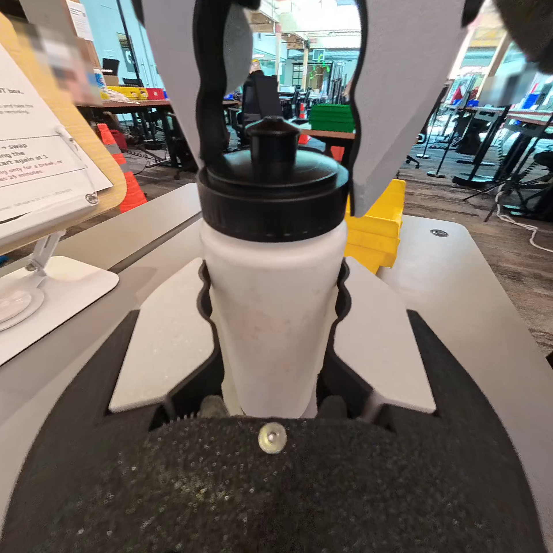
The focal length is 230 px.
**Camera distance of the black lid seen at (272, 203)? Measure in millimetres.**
~77 mm

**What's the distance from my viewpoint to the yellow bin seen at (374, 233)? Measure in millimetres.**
~329 mm

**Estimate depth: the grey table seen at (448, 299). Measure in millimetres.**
~341 mm

